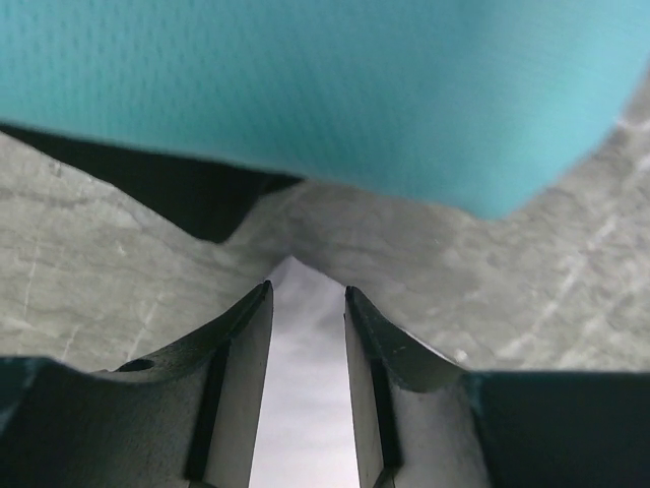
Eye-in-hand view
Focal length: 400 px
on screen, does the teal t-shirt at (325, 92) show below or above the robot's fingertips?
Above.
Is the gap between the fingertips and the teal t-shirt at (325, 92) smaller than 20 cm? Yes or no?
Yes.
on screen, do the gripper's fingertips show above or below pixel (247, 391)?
Above.
